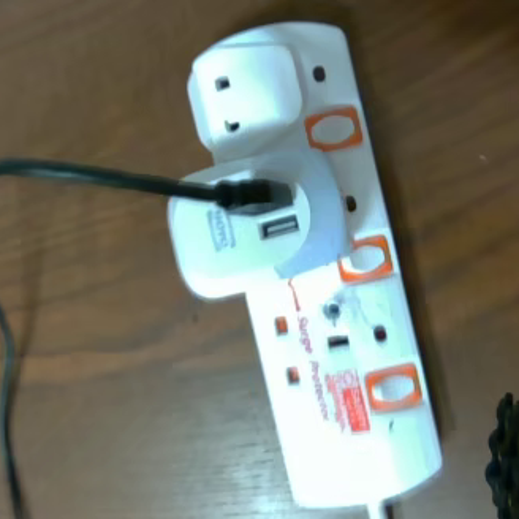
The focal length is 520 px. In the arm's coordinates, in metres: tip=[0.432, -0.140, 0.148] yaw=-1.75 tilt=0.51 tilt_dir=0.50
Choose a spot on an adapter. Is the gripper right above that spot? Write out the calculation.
Adapter: pixel (231, 238)
Where the gripper would land: (321, 354)
Error right in the image ≈ -0.029 m
Error up in the image ≈ 0.048 m
Image right, in the arm's axes = (cos(yaw), sin(yaw)) = (cos(-1.75), sin(-1.75)) = (-0.178, -0.984)
Image up, in the arm's axes = (-sin(yaw), cos(yaw)) = (0.984, -0.178)
Move = error right × image right + error up × image up = -0.029 × (-0.178, -0.984) + 0.048 × (0.984, -0.178) = (0.052, 0.020) m
New position = tip + move = (0.432, -0.140) + (0.052, 0.020) = (0.484, -0.120) m
Distance to move = √(0.052² + 0.020²) = 0.056 m
Lined up (within 0.02 m)? 0.056 ≥ 0.02, so no
